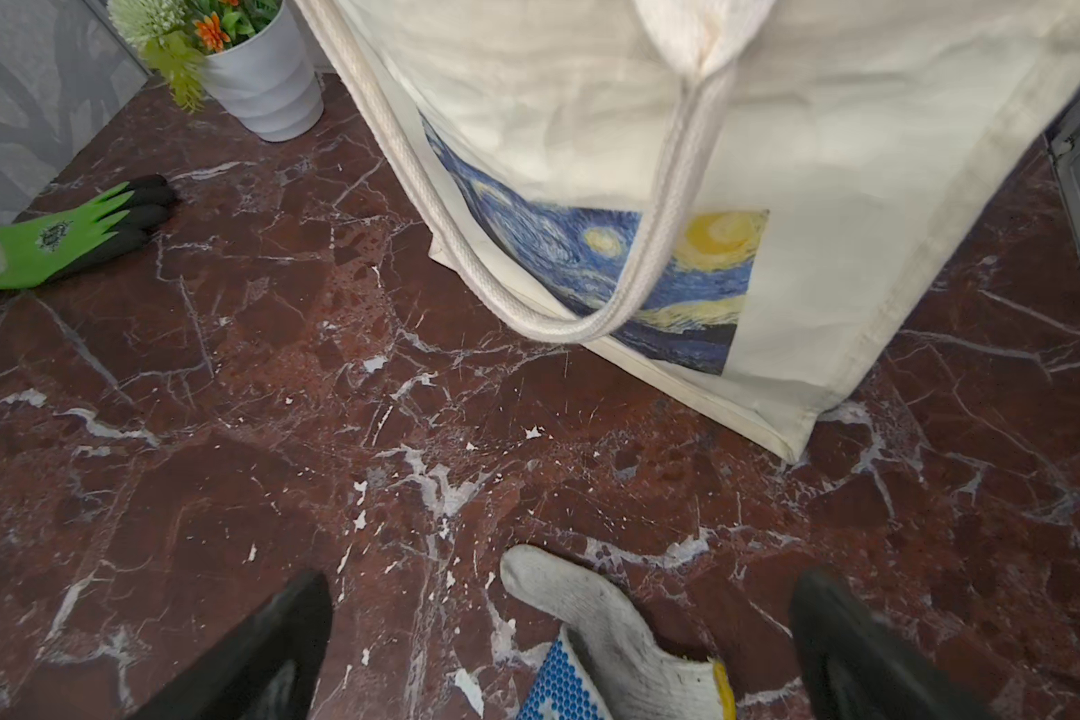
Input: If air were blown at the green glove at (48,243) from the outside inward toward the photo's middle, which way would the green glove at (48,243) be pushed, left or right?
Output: right
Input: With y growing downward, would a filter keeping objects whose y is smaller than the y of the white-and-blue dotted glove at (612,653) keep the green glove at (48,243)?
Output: yes
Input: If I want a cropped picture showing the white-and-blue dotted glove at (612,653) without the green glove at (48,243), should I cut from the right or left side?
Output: left
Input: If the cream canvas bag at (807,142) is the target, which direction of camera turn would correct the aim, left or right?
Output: right
